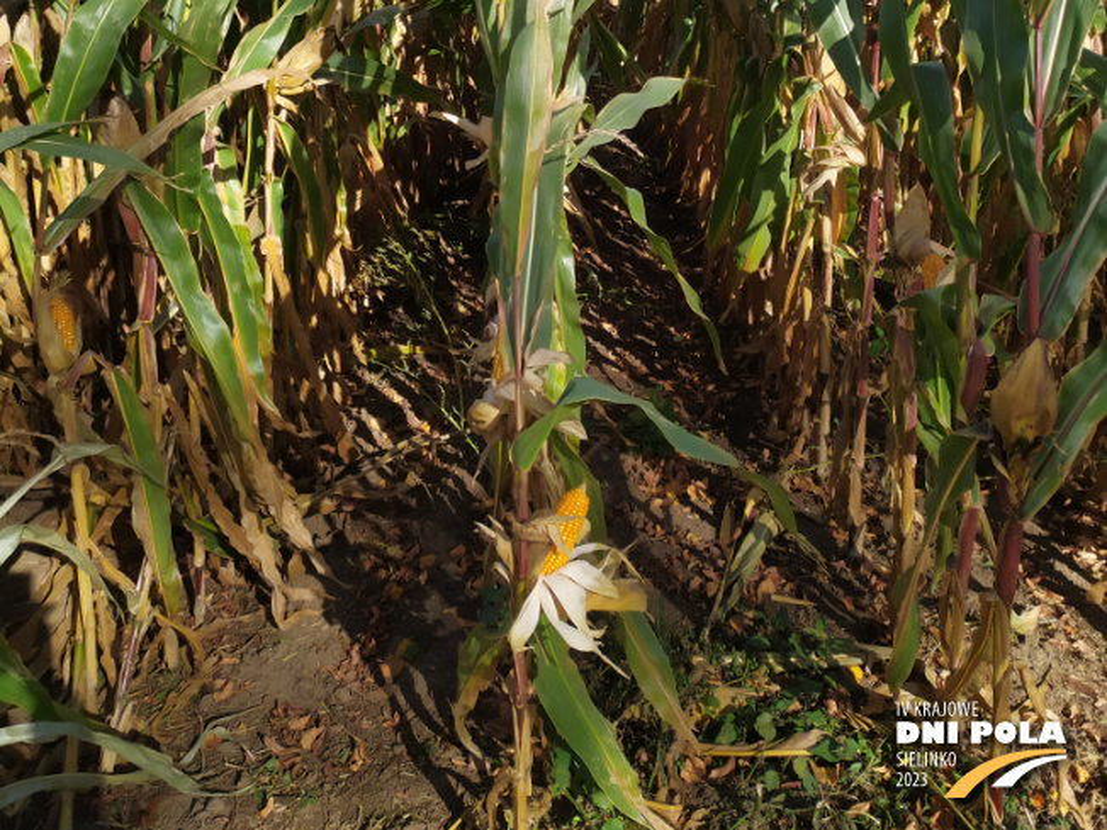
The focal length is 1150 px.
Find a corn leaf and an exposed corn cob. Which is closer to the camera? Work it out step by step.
Corn leaf: pixel (523, 167), depth ≈ 151.0 cm
Exposed corn cob: pixel (567, 528), depth ≈ 167.7 cm
Compare the depths: 151.0 < 167.7
Answer: corn leaf
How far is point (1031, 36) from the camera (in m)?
1.620
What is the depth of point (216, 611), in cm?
243.4
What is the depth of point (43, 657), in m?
2.144
